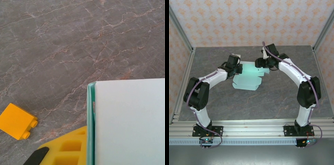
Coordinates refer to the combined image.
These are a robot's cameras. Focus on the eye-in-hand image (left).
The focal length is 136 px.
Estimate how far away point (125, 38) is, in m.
0.24
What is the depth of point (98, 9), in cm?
26.2
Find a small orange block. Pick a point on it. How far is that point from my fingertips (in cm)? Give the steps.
Where the fingertips would meet: at (97, 132), depth ≈ 9.4 cm
Small orange block: at (15, 121), depth ≈ 17.0 cm
Forward = object depth − fingertip depth = 17.0 − 9.4 = 7.6 cm
Right of the fingertips ≈ -10.2 cm
Down from the fingertips ≈ 1.4 cm
Total distance = √(forward² + right² + down²) = √(7.6² + (-10.2)² + 1.4²) = 12.8 cm
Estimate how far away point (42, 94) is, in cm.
19.9
